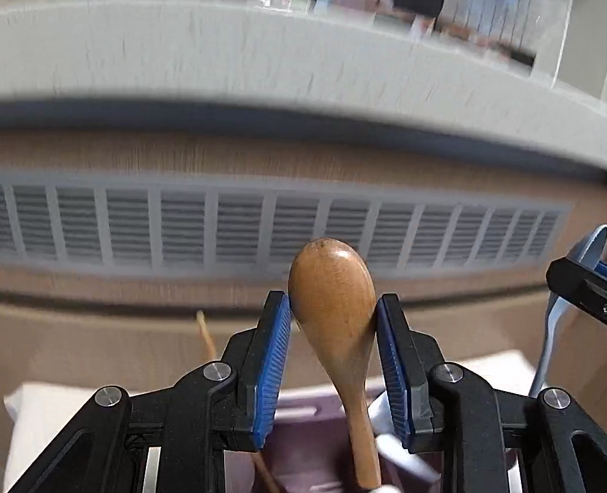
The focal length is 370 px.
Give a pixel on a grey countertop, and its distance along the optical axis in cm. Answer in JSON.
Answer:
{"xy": [211, 55], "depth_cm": 15.9}

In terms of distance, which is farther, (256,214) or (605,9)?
(605,9)

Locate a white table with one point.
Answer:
(34, 429)

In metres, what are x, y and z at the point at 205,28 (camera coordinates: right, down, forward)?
(-0.050, -0.104, 0.150)

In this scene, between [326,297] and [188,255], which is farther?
[188,255]

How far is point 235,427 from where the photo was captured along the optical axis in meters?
0.071

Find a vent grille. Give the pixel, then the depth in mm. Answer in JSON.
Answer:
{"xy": [247, 227], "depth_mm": 244}

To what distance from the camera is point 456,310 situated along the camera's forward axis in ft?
1.164

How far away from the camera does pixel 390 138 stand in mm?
231

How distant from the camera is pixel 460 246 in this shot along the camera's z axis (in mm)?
297

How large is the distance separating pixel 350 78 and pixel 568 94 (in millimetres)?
188

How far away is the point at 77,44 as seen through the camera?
0.137 metres

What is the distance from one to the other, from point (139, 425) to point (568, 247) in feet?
1.468

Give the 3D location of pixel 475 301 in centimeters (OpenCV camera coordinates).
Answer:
(18.6, 6.4, 36.5)

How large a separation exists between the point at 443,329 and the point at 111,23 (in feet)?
1.267

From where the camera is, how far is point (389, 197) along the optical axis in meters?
0.255

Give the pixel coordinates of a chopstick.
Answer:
(274, 490)

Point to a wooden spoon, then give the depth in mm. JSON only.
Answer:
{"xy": [337, 334], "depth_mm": 118}

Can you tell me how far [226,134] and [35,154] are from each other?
13.0cm

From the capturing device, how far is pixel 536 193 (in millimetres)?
289

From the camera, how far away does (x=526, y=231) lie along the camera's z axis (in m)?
0.312

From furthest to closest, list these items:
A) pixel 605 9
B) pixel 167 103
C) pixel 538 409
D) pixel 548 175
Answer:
1. pixel 605 9
2. pixel 548 175
3. pixel 167 103
4. pixel 538 409
